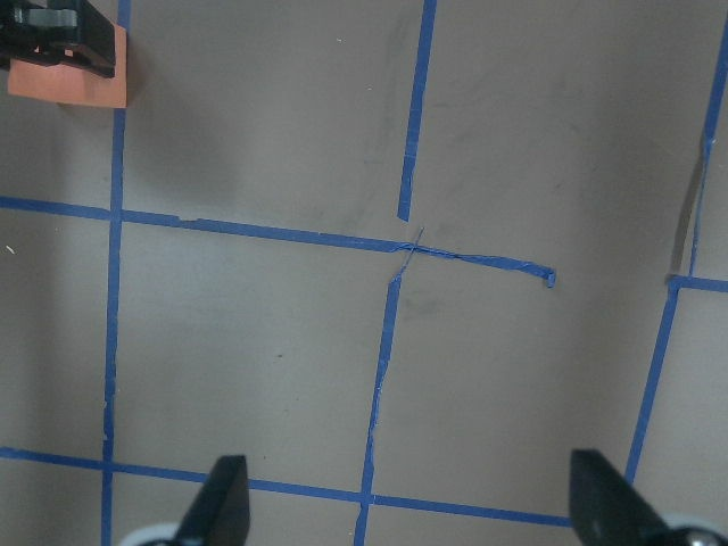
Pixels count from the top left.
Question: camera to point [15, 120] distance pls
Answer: 44.1 cm

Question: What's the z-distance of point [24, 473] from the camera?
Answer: 50.0 cm

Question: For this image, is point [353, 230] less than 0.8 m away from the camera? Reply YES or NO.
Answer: YES

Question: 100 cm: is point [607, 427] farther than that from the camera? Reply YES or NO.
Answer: NO

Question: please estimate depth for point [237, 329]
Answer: 46.9 cm

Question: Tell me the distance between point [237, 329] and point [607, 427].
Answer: 34.4 cm

